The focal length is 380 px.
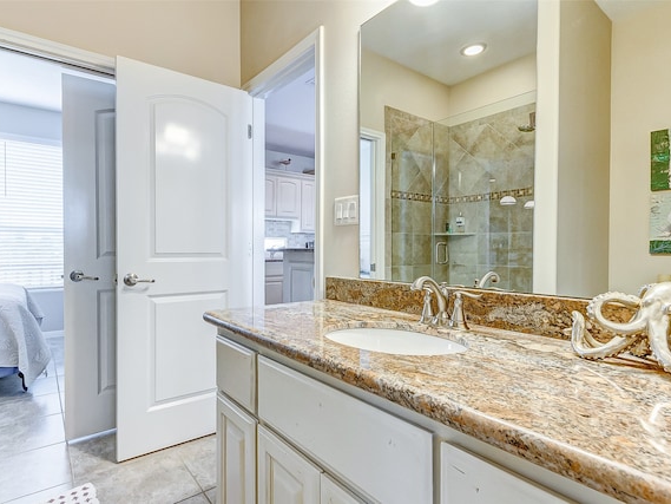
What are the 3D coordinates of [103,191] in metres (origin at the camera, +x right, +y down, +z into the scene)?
(-1.28, -0.33, 2.10)

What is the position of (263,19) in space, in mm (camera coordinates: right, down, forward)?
(-403, -1302, 2139)

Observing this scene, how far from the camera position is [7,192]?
4109 mm

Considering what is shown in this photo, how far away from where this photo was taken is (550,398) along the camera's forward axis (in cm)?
55

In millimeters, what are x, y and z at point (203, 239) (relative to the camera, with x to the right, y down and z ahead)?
(-722, -70, 2085)

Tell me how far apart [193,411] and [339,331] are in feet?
4.68

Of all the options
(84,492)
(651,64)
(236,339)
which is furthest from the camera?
(84,492)

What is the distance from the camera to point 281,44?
6.57 ft

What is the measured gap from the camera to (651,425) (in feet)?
1.53

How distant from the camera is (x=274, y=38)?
2.06 meters

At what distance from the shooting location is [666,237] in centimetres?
81

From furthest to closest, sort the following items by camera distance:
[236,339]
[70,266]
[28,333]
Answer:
[28,333] → [70,266] → [236,339]

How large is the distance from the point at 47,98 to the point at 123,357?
3518 millimetres

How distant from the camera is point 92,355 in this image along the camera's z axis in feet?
6.87

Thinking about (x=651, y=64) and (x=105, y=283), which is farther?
(x=105, y=283)

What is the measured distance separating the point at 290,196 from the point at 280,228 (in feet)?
1.61

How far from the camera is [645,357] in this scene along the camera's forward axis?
731 millimetres

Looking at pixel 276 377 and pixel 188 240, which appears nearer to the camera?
pixel 276 377

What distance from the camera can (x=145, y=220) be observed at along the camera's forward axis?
1.90 meters

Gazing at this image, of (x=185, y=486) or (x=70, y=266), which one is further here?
(x=70, y=266)

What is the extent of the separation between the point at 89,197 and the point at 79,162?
0.63 ft

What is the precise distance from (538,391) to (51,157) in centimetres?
531

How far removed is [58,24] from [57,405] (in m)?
2.30
